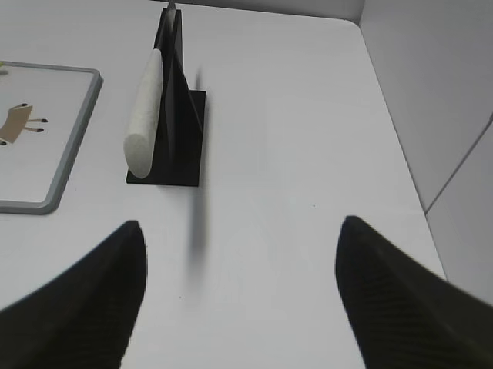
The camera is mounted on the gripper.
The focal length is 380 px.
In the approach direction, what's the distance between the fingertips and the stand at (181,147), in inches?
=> roughly 12.4 in
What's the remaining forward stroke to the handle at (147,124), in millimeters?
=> roughly 158 mm
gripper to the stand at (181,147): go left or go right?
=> left
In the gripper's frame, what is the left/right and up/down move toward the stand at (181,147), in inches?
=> left: 2.7 in, down: 3.3 in
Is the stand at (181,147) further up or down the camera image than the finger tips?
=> up
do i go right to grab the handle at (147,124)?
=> no
